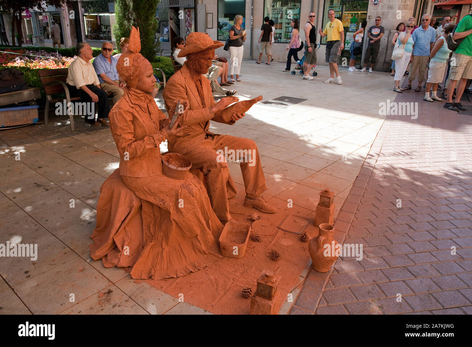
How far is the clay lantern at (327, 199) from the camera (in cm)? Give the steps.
Edge pixels: (327, 189), (325, 207)
True size ≈ 19.6 cm
Size in the image = √((327 - 325)² + (207 - 189)²) = 18 px
Focal length ≈ 350 px
Depth = focal length · true size / size in the image = 350 · 19.6 / 18 = 381.1 cm
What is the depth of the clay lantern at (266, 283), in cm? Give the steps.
Edge pixels: (275, 269), (270, 300)
True size ≈ 21.8 cm
Size in the image = √((275 - 270)² + (300 - 269)²) = 31 px
Depth = focal length · true size / size in the image = 350 · 21.8 / 31 = 246.1 cm
